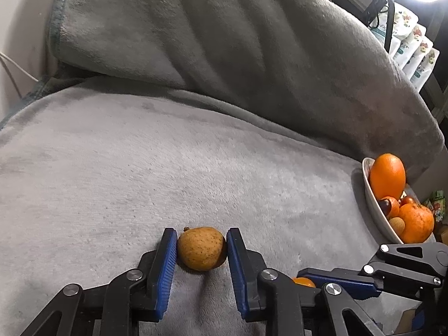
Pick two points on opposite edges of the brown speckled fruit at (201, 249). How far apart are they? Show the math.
True span ≈ 2.7 cm
Edge pixels: (200, 226), (203, 272)
Span in pixels = sqrt((203 - 200)^2 + (272 - 226)^2) = 46 px
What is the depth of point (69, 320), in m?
0.05
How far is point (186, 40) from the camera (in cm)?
19.1
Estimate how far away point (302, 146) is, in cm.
26.8
